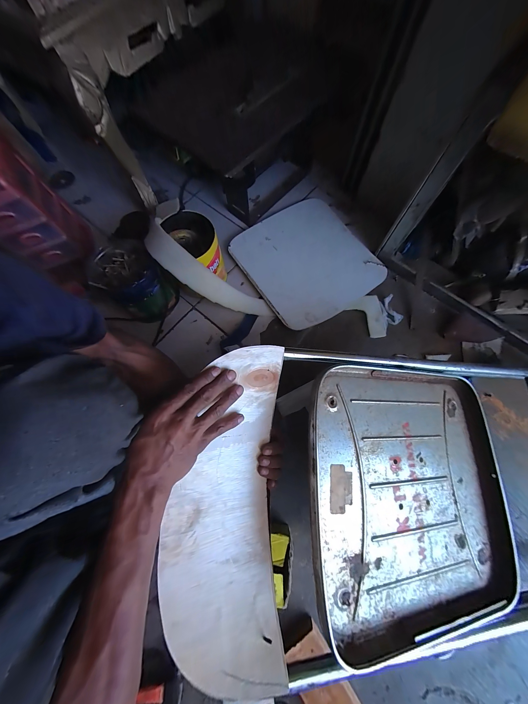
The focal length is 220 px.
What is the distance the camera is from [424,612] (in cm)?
32.8

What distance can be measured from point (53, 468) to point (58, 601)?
13.9cm

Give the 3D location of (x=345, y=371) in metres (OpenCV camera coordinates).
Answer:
(0.142, 0.034, 0.391)

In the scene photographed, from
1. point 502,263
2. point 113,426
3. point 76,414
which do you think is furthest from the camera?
point 502,263

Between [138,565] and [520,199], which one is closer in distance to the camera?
[138,565]

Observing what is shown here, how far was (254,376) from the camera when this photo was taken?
13.84 inches

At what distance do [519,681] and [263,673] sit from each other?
1.859 feet

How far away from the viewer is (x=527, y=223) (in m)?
0.529

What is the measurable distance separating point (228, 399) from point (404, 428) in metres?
0.320

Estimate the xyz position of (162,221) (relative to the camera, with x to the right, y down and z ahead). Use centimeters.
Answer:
(-24.0, -30.7, 52.9)

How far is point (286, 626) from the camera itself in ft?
1.442

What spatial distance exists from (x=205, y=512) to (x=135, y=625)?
121mm

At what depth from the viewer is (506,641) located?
44.5 cm

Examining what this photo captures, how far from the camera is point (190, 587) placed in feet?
0.941

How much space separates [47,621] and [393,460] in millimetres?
435

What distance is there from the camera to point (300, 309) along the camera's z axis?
2.134 ft

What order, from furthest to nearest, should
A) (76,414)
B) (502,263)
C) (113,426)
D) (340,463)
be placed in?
(502,263)
(340,463)
(113,426)
(76,414)

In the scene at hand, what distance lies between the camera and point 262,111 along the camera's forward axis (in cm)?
53.6

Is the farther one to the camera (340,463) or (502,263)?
(502,263)

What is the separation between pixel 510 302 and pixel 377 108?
0.607 meters

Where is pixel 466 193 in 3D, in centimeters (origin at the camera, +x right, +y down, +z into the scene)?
(47.8, -37.4, 53.0)

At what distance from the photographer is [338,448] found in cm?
35.0

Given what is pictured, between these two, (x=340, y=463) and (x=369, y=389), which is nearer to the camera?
(x=340, y=463)
